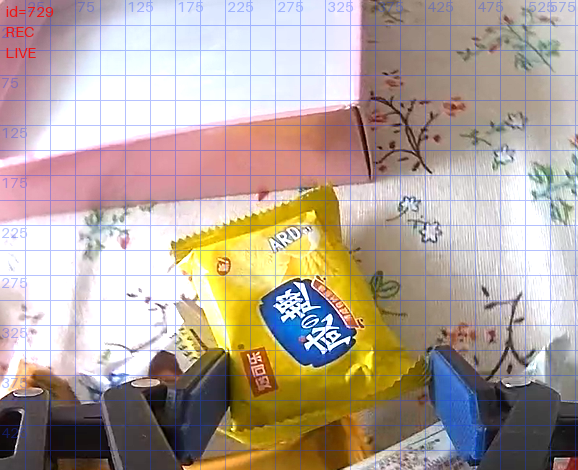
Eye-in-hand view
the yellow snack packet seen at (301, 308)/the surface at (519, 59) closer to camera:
yellow snack packet seen at (301, 308)
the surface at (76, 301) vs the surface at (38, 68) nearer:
surface at (76, 301)
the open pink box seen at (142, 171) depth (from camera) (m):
0.216
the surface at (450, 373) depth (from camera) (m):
0.109
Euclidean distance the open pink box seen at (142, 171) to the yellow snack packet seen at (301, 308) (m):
0.104
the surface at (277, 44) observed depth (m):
0.277
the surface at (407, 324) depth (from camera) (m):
0.185
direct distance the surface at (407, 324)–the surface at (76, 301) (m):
0.144
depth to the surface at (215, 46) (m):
0.290
